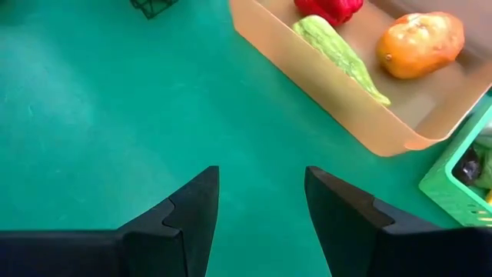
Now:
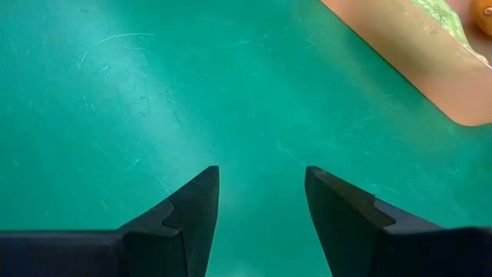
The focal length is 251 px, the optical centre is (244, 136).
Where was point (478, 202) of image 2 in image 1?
hidden
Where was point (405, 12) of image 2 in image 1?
[320, 61]
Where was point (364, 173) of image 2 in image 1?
[299, 206]
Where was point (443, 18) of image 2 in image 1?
[352, 64]
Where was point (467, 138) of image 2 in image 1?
[384, 167]
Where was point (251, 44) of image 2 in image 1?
[191, 86]
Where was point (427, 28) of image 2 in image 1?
[338, 75]
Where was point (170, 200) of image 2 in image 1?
on the gripper
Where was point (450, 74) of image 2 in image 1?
[362, 113]
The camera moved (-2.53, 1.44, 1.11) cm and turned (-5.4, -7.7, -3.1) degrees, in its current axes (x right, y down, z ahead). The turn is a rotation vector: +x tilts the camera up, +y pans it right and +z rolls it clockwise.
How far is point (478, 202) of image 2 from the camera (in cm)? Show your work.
Same point in image 1: hidden, so can't triangulate
Depth by eye ≈ 20.1 cm
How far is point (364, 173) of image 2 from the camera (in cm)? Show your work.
Same point in image 1: (299, 206)
Lens distortion: small
Without the rotation = (299, 206) rotated by (5.4, 7.7, 3.1) degrees = (331, 187)
Shift in x = 331 − 364 = -33 px
Pixels from centre = 331 − 244 = 87 px
Depth = (focal length × move right − pixels from centre × move ahead) ÷ shift = (251 × (-2.53) − 87 × 1.11) ÷ (-33) = (-635.03 − 96.57) ÷ (-33) = -731.6 ÷ (-33) = 22.2 cm
